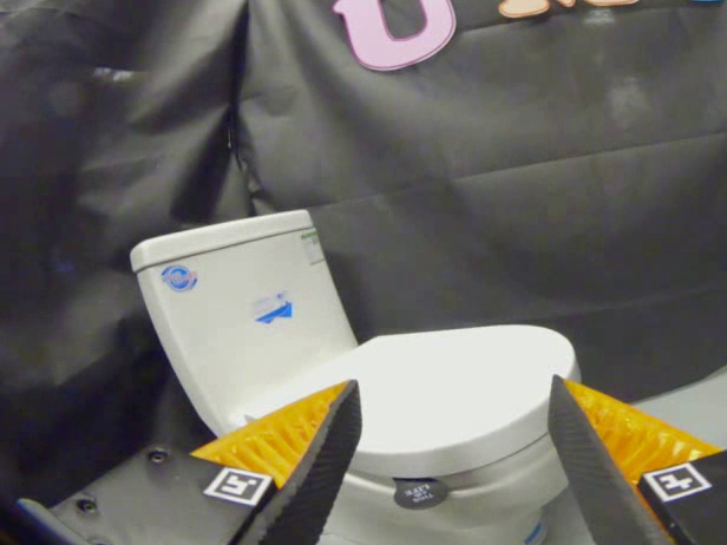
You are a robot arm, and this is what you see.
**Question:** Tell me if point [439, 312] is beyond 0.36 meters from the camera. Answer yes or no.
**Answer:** yes

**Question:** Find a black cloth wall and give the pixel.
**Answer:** [524, 190]

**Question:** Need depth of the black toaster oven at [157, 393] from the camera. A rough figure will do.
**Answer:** I don't see any black toaster oven in this image.

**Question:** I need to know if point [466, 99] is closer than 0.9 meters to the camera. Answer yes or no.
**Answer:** yes

